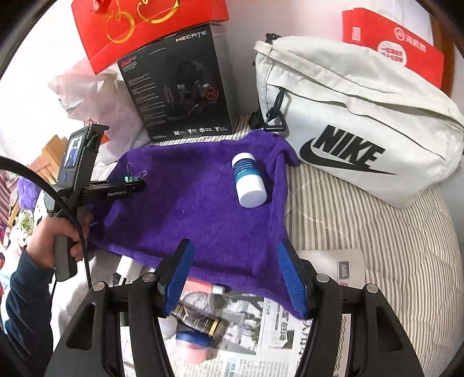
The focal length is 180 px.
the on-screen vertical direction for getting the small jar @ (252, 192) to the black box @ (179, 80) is up
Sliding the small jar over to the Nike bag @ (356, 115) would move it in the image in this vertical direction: up.
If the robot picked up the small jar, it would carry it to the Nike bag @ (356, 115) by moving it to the right in the frame.
